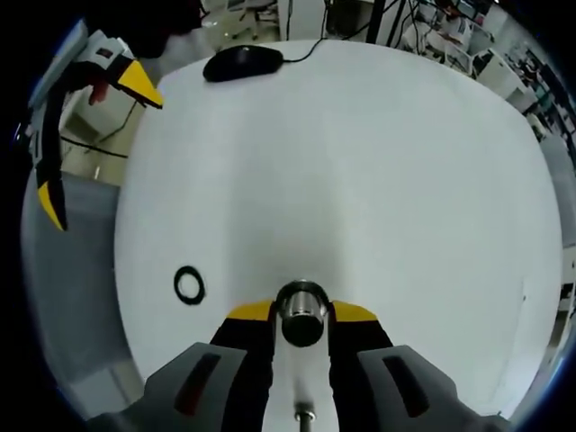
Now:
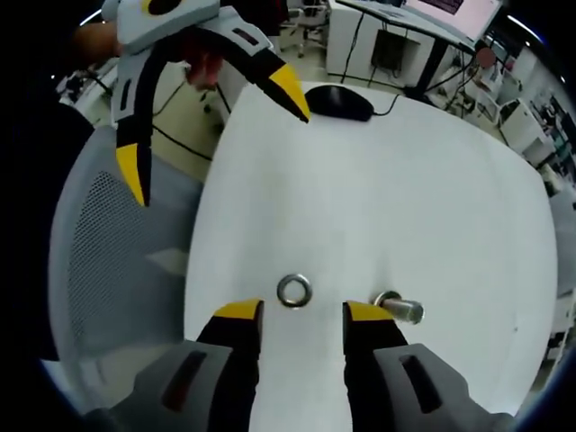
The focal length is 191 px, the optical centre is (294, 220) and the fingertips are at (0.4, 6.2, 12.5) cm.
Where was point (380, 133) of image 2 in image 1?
[294, 82]
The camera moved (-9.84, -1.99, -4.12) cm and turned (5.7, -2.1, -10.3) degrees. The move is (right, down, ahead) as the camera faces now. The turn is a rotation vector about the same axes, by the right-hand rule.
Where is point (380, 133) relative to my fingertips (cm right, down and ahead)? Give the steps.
Match in image 1: (294, 82)
Lens distortion: too large to triangulate
Estimated depth ≈ 24.6 cm
Right of the camera ≈ 12.9 cm
Down from the camera ≈ -13.1 cm
Offset = (right, down, depth) - fingertips = (12.9, -13.1, 24.6) - (0.4, 6.2, 12.5) = (12.5, -19.3, 12.1) cm
Between the fingers? no
